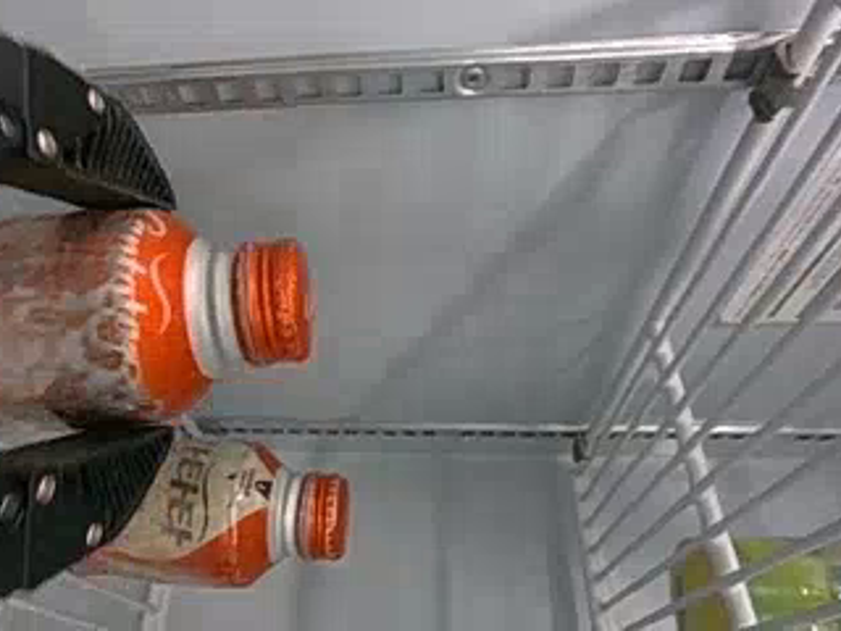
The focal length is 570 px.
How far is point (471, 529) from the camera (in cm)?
40.0
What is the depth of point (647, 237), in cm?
24.7
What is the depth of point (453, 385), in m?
0.36
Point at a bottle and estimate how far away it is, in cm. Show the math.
Location: (235, 514)
Endpoints: (207, 586), (220, 442)
Apparent size = √((220 − 207)² + (586 − 442)²) = 145 px
Actual size ≈ 6.1 cm
Depth = focal length × actual size ÷ apparent size = 570 × 6.1 ÷ 145 = 24.0 cm
